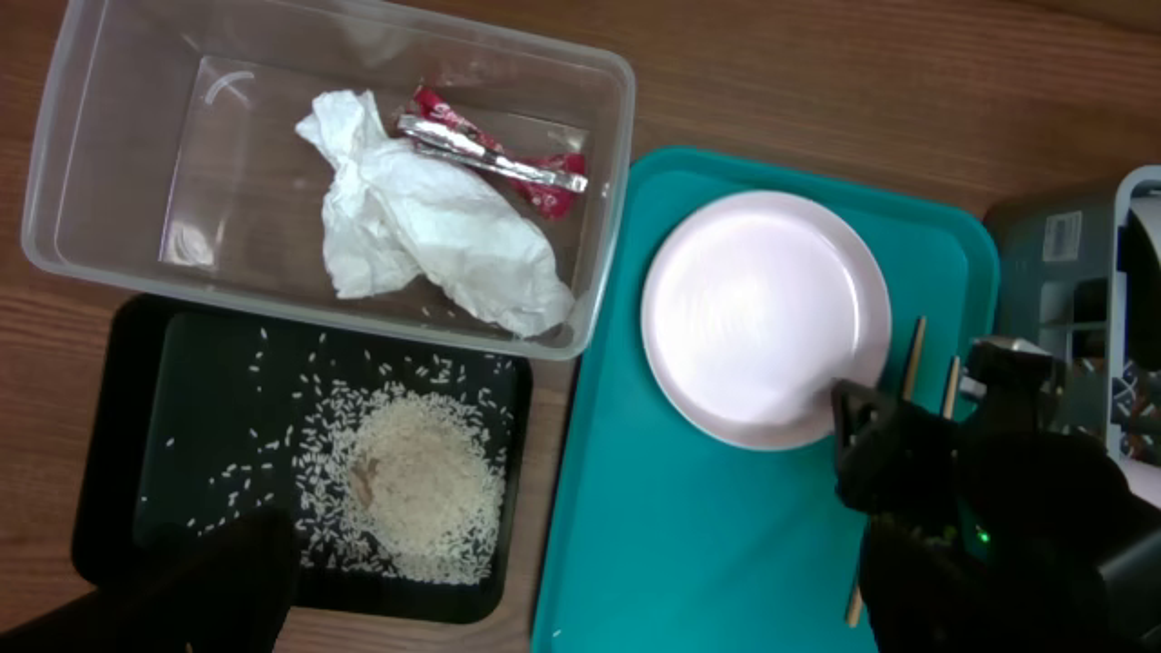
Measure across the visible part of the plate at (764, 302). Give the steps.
True size ≈ 18.5 cm
Edges: (675, 407), (851, 231)
Size in the image = √((851 − 675)² + (407 − 231)²) = 249 px
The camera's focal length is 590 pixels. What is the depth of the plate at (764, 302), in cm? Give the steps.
Distance = focal length × true size ÷ size in the image = 590 × 18.5 ÷ 249 = 43.8 cm
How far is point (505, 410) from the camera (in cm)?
42.7
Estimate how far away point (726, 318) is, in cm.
44.2
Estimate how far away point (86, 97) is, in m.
0.332
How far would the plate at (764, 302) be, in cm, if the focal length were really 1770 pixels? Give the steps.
Distance = focal length × true size ÷ size in the image = 1770 × 18.5 ÷ 249 = 131.5 cm
